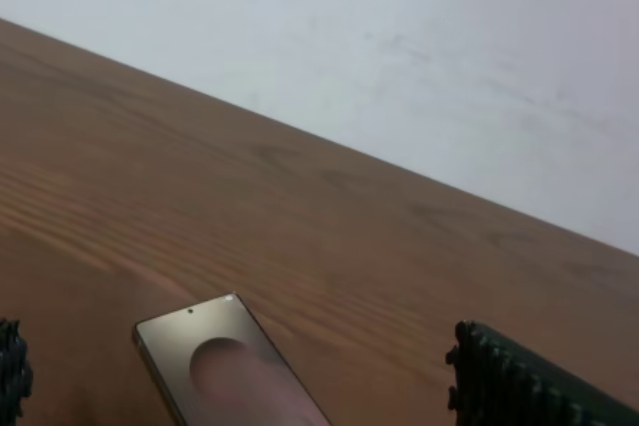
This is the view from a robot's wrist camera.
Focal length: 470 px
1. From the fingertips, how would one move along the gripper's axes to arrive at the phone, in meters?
left 0.008 meters, down 0.149 meters and forward 0.110 meters
